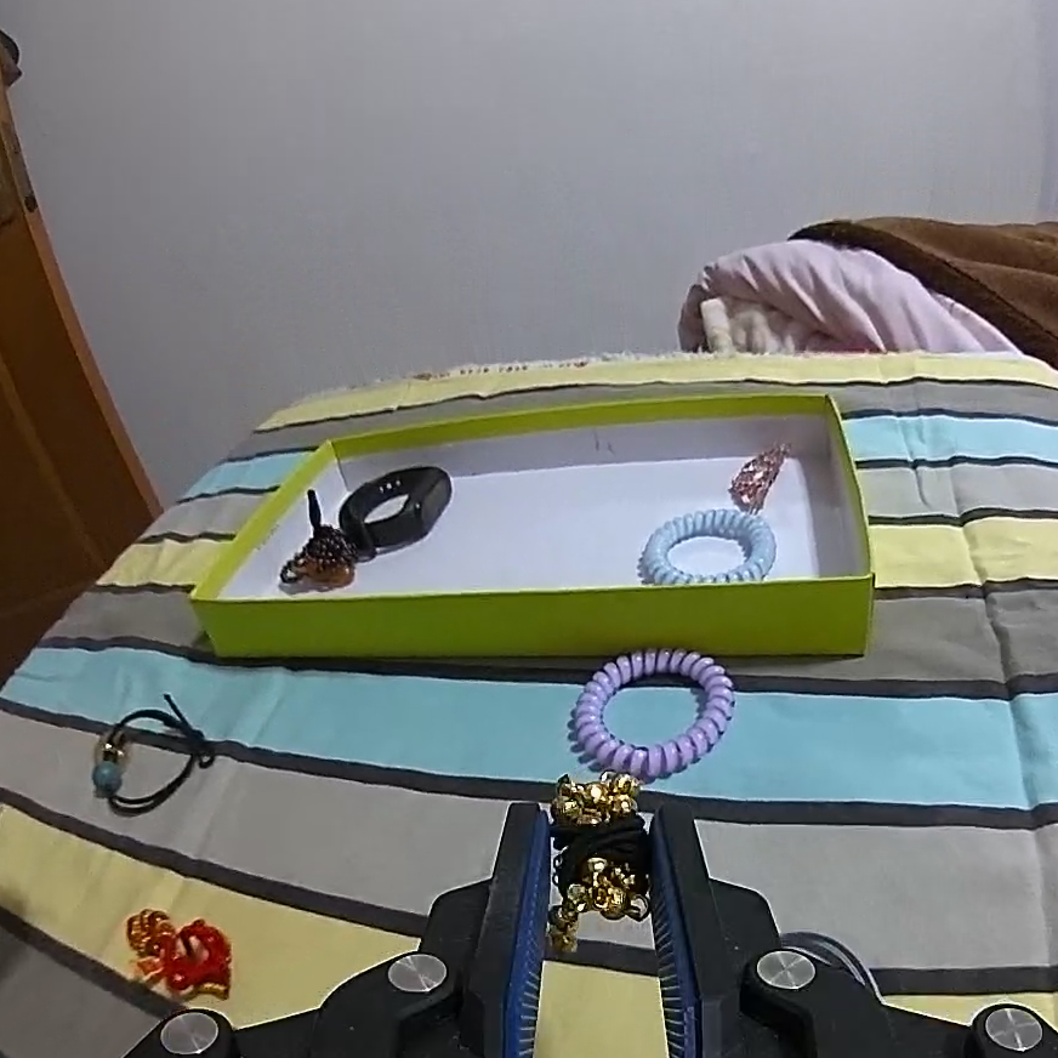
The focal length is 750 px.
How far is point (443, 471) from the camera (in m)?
0.395
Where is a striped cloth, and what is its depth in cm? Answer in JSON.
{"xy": [1024, 803], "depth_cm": 18.9}
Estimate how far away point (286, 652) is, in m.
0.297
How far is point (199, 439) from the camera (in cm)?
127.3
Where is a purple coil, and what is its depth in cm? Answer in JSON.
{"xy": [599, 749], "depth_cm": 23.0}
